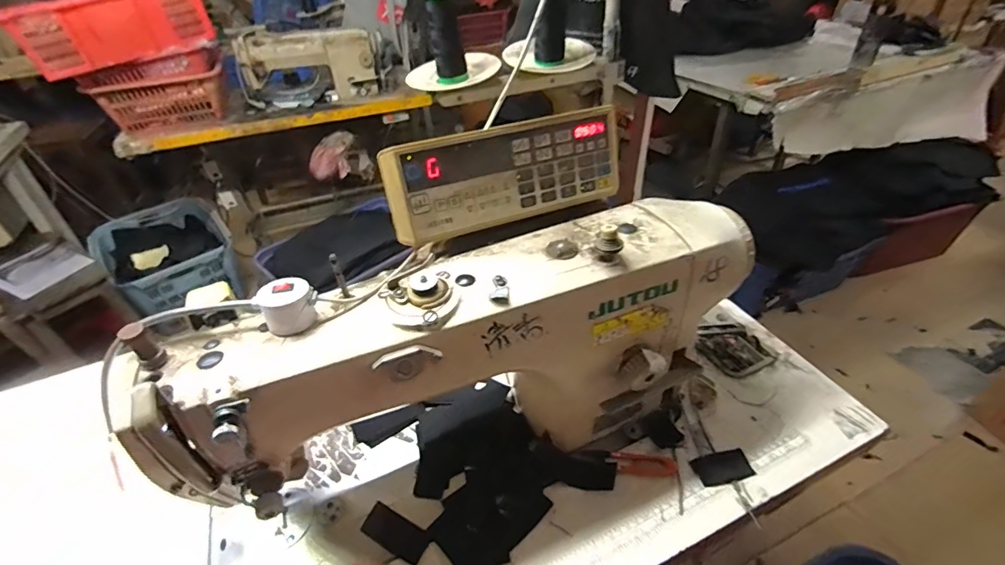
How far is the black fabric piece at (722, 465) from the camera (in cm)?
49.1
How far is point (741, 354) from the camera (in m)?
0.610
